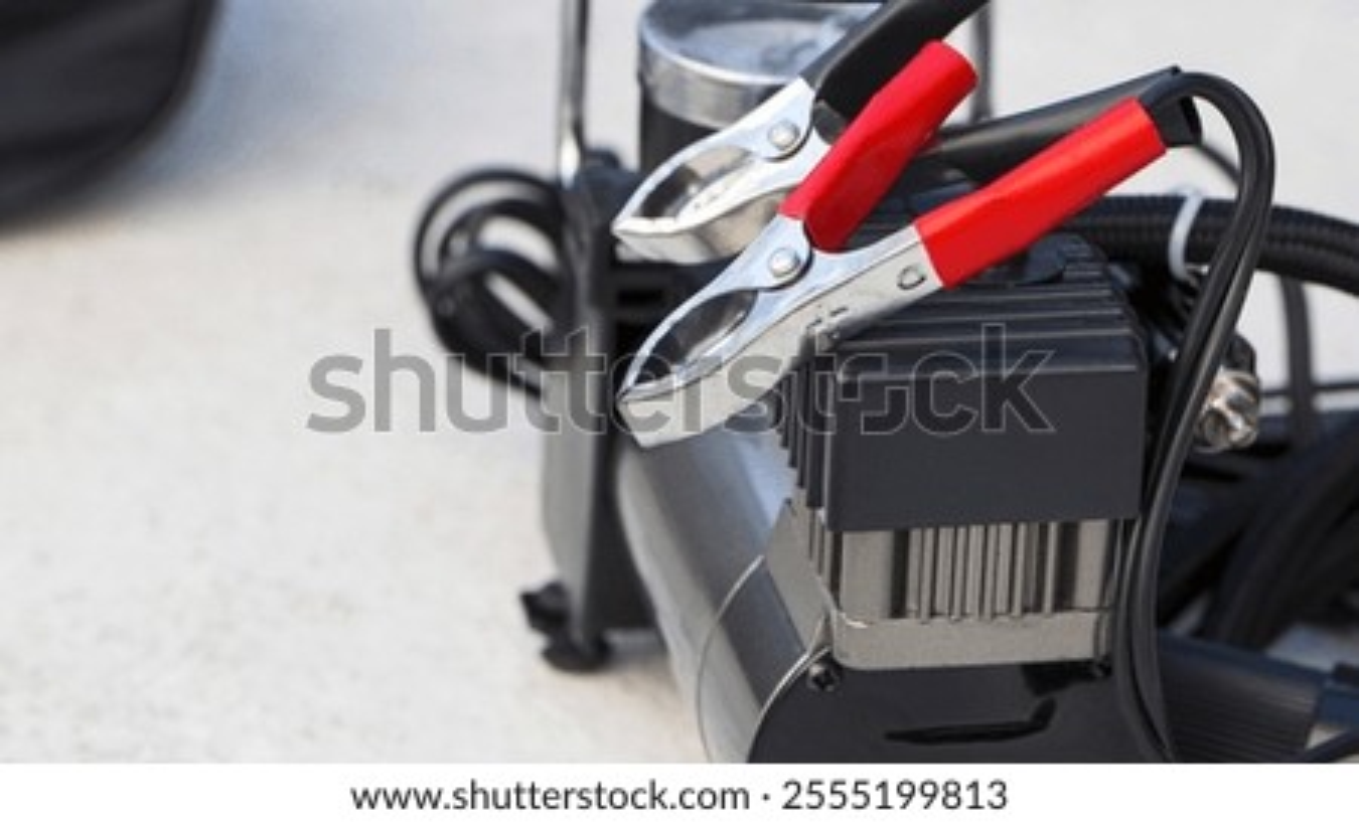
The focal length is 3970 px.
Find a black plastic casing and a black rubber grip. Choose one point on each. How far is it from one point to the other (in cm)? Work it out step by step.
Black plastic casing: pixel (979, 405), depth ≈ 63.3 cm
Black rubber grip: pixel (1049, 128), depth ≈ 65.1 cm
Difference across the image ≈ 4.7 cm
Depth difference = 65.1 - 63.3 = 1.8 cm
Distance = √(difference across the image² + depth difference²) = √(4.7² + 1.8²) = 5.0 cm
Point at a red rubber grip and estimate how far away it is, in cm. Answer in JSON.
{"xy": [1040, 194], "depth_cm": 63.0}
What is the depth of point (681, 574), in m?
0.734
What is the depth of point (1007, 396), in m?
0.632
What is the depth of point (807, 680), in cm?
66.9
